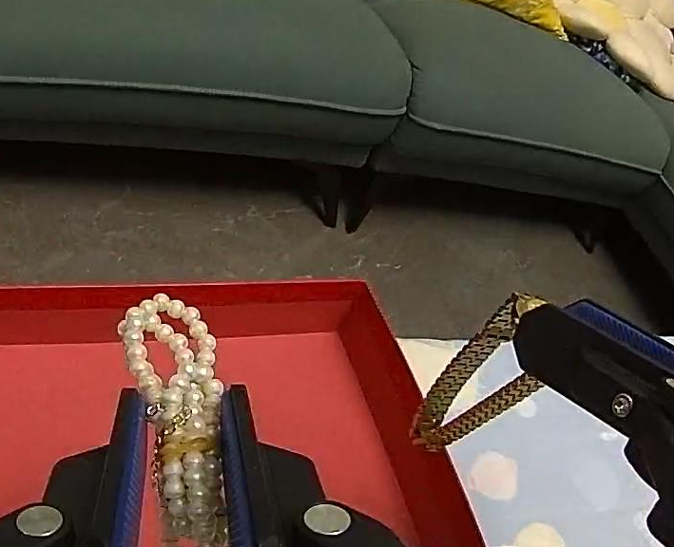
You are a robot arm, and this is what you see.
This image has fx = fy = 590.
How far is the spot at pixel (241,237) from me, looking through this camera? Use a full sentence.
Relative to the camera, the spot at pixel (241,237) sits at a depth of 1010 mm.
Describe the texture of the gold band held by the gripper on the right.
Woven, braided-looking links
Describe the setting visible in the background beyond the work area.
It looks like an indoor seating area with a sofa on a dark grey floor.
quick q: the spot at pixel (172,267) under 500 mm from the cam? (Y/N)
N
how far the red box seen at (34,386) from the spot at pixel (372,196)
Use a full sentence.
Measured point to point, the red box seen at (34,386) and the spot at pixel (372,196) are 865 mm apart.
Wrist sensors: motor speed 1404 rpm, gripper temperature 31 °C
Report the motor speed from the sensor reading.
1404 rpm
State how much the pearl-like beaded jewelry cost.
I can't tell its price from the photo.
